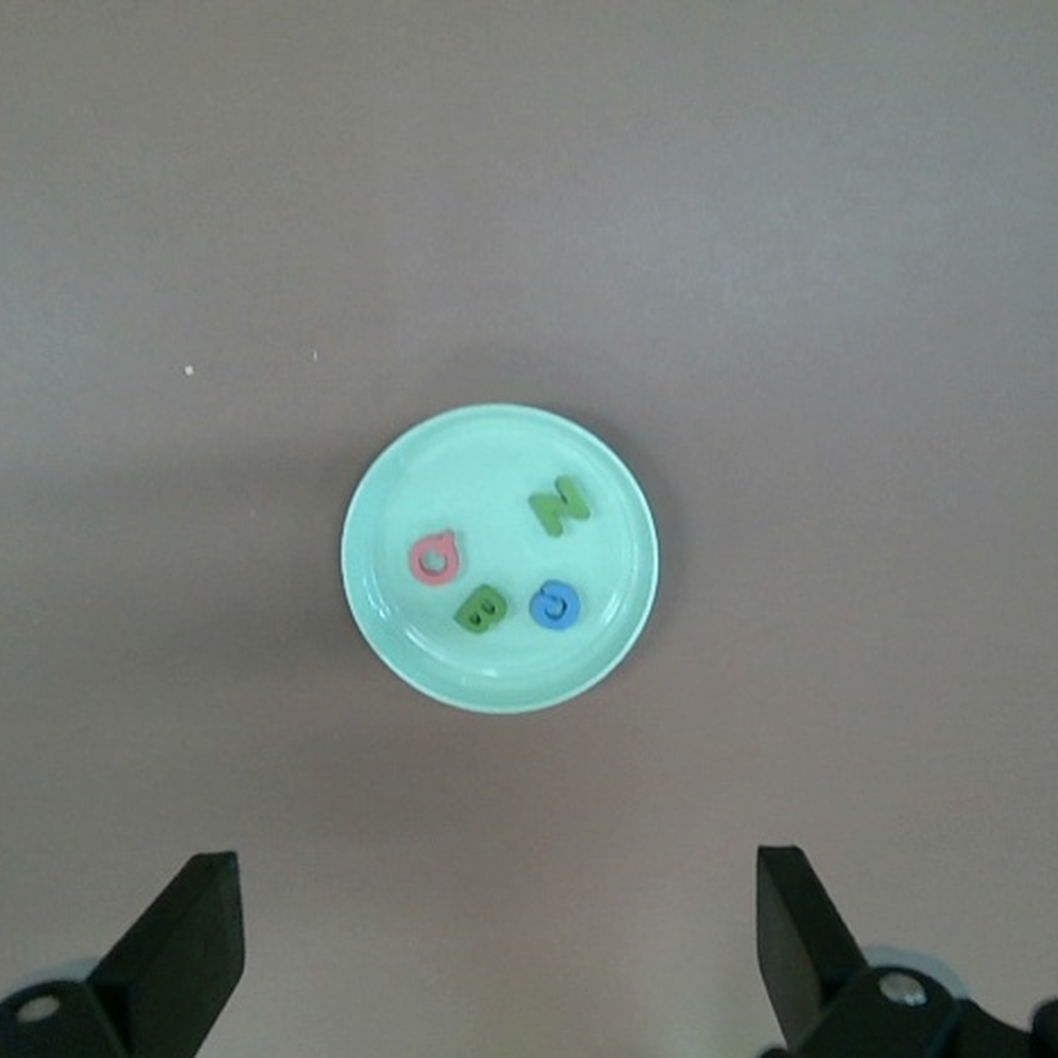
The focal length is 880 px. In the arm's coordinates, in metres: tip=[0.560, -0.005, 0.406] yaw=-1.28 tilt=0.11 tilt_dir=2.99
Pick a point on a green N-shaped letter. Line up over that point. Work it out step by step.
Green N-shaped letter: at (559, 507)
Going straight down, the gripper lands at: (563, 503)
Offset right in the picture: about -0.003 m
Offset up in the picture: about -0.002 m
Picture right, in the arm's axes = (cos(yaw), sin(yaw)) = (cos(-1.28), sin(-1.28)) = (0.287, -0.958)
Picture up, in the arm's axes = (-sin(yaw), cos(yaw)) = (0.958, 0.287)
Move = offset right * picture right + offset up * picture up = -0.003 * (0.287, -0.958) + (-0.002) * (0.958, 0.287) = (-0.003, 0.002) m
New position = tip + move = (0.560, -0.005) + (-0.003, 0.002) = (0.557, -0.003) m
Distance to move = sqrt((-0.003)^2 + 0.002^2) = 0.004 m
Lined up before moving (within 0.02 m)? 0.004 < 0.02, so yes
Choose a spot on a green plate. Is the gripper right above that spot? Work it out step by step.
Green plate: at (498, 543)
Going straight down, the gripper lands at: (563, 503)
Offset right in the picture: about -0.042 m
Offset up in the picture: about -0.026 m
Picture right, in the arm's axes = (cos(yaw), sin(yaw)) = (cos(-1.28), sin(-1.28)) = (0.287, -0.958)
Picture up, in the arm's axes = (-sin(yaw), cos(yaw)) = (0.958, 0.287)
Move = offset right * picture right + offset up * picture up = -0.042 * (0.287, -0.958) + (-0.026) * (0.958, 0.287) = (-0.037, 0.033) m
New position = tip + move = (0.560, -0.005) + (-0.037, 0.033) = (0.523, 0.028) m
Distance to move = sqrt((-0.037)^2 + 0.033^2) = 0.050 m
Lined up (within 0.02 m)? 0.050 >= 0.02, so no
